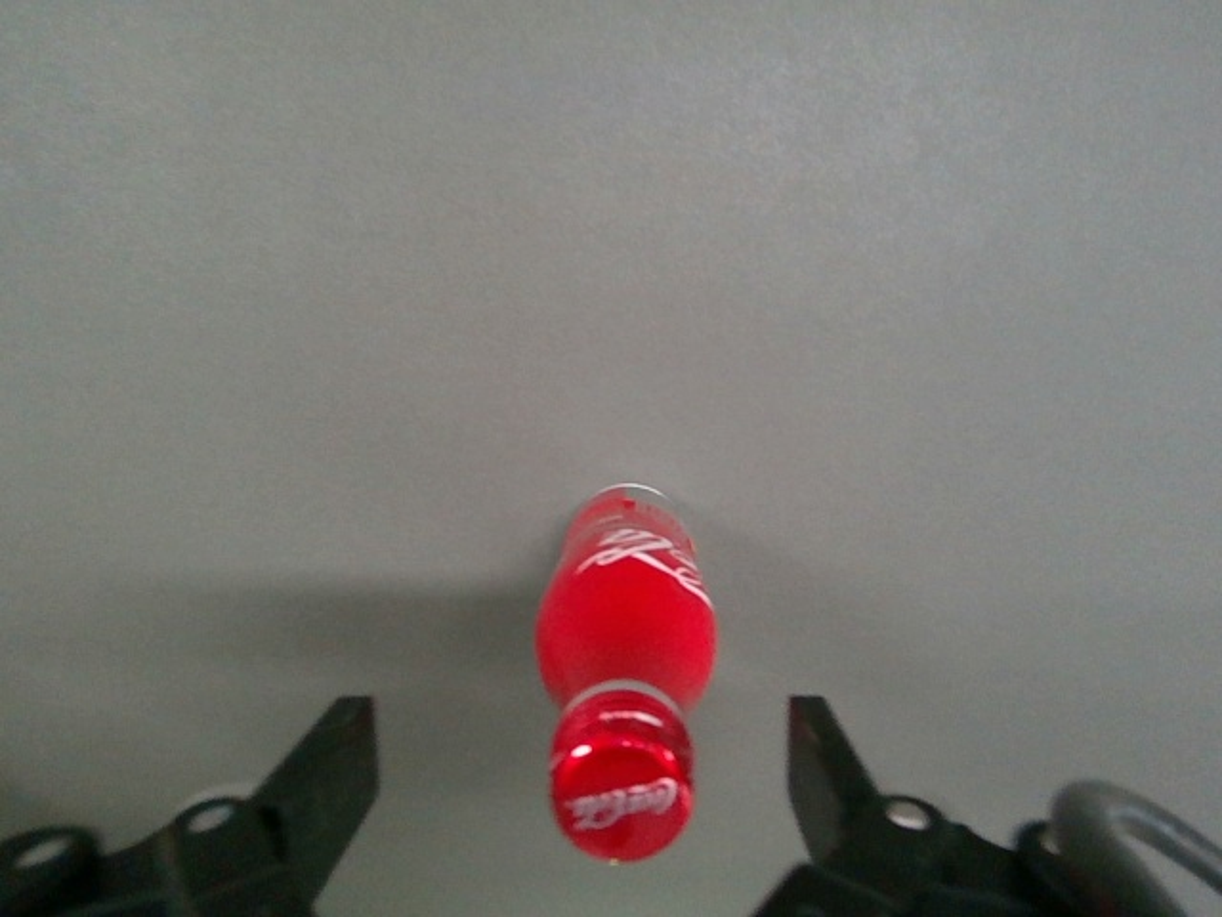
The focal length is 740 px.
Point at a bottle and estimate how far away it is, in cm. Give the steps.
Location: (625, 635)
Edge pixels: (541, 673), (711, 673)
Apparent span = 711 - 541 = 170 px
True span ~ 3.9 cm
Depth = focal length * true span / apparent span = 740 * 3.9 / 170 = 17.0 cm
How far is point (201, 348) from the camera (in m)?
0.301
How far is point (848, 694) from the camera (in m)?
0.325
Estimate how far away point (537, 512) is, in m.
0.312
